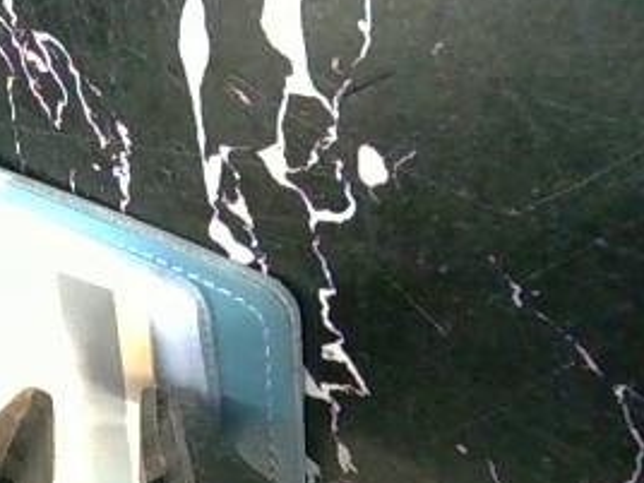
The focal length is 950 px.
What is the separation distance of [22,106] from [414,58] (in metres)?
0.07

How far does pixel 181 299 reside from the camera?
13.3cm

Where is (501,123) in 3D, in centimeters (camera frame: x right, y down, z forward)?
(1.6, -1.1, 9.5)

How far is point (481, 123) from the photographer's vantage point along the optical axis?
0.315ft

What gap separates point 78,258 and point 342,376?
1.81 inches

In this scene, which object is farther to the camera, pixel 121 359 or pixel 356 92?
pixel 121 359

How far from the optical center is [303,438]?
134 mm

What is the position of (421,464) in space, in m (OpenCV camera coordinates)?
(0.013, 0.029, 0.124)

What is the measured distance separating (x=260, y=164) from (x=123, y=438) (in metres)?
0.06

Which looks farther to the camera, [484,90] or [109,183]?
[109,183]

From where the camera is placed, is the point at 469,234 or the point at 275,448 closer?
the point at 469,234

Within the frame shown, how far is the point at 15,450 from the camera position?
0.11m

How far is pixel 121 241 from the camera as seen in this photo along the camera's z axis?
13.8cm

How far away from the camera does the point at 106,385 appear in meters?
0.15

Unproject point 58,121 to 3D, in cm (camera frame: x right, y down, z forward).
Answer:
(-3.9, -1.8, 13.9)

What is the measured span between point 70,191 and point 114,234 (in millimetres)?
12

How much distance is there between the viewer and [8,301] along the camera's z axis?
0.16 m

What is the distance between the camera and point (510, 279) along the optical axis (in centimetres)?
10.2

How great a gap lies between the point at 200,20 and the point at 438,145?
0.107ft

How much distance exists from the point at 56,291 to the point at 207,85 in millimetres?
52

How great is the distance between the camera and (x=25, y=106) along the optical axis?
0.14 meters
